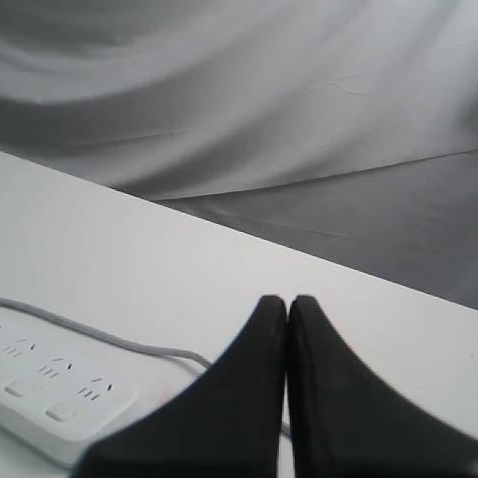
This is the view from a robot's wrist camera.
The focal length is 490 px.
Input: From the gripper's perspective, how far above or below its aim is the switch at (x=59, y=410)? In cm, please. No need to be exact. Count up as positive.
Output: -18
Input: If the gripper were to line up with the switch at (x=59, y=410), would it shift left or right?
Output: left
Input: Tell me the distance between the camera and the switch at (x=59, y=410). In cm, please. No need to be exact.
Output: 35
